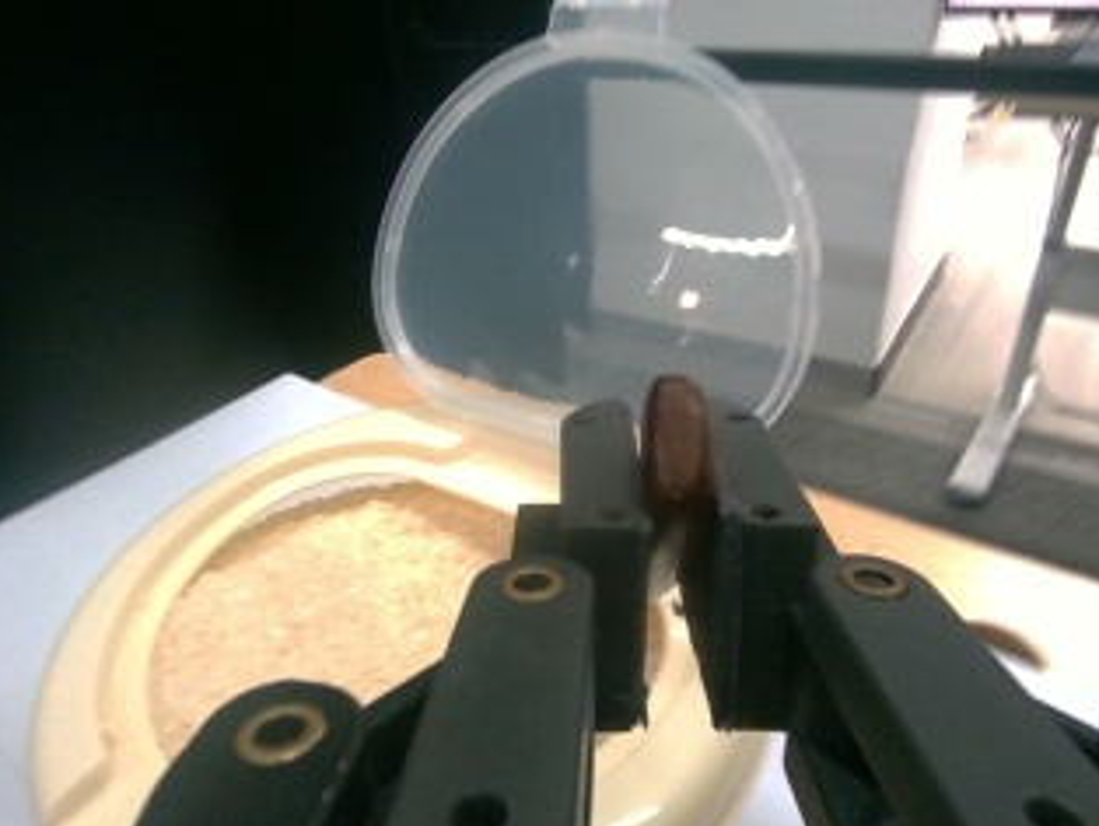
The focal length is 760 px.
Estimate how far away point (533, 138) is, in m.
0.255
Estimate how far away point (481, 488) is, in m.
0.263
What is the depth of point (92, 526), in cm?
48.2
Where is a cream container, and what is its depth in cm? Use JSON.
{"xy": [600, 250], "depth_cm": 24.5}
